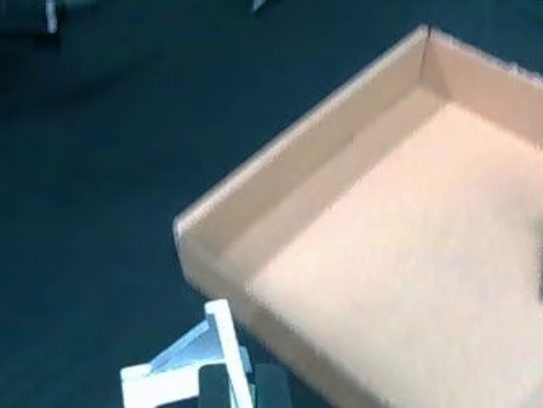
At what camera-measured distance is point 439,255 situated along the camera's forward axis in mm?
333

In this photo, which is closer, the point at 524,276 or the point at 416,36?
the point at 524,276

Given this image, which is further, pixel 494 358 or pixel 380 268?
pixel 380 268

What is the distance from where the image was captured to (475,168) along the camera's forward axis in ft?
1.213

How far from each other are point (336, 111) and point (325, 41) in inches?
4.38

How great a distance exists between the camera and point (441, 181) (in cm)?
36.3

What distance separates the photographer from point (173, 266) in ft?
1.076

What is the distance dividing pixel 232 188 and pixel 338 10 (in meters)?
0.217

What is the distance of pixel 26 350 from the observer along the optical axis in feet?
0.973

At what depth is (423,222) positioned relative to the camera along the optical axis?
0.346m

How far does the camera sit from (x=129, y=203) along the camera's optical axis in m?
0.353

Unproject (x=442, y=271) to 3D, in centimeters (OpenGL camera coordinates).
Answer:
(8.2, -3.2, -32.7)

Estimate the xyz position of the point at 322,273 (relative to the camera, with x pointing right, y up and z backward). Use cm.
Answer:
(2.4, -3.4, -32.5)

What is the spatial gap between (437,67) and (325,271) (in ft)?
0.502

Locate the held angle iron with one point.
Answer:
(175, 381)

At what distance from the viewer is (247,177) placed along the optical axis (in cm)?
31.5

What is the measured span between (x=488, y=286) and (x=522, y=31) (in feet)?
0.691

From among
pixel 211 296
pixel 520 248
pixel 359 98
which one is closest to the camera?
pixel 211 296
